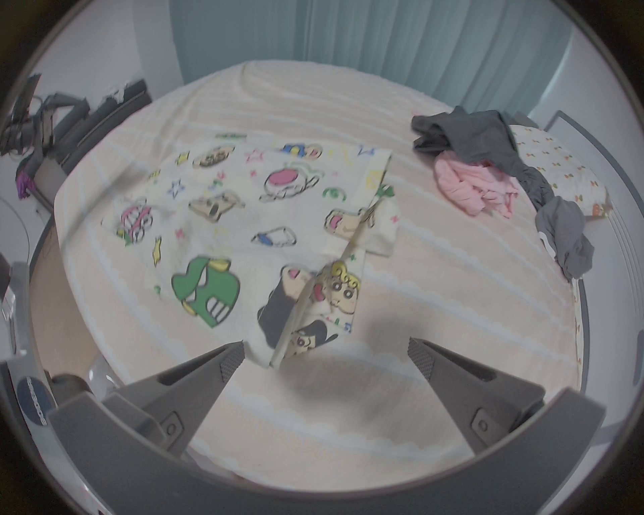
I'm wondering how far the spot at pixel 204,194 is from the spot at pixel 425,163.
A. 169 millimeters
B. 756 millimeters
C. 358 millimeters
C. 358 millimeters
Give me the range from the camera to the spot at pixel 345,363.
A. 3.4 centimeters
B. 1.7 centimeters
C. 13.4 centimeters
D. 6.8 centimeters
C. 13.4 centimeters
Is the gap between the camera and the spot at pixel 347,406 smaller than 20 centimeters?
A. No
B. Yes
B. Yes
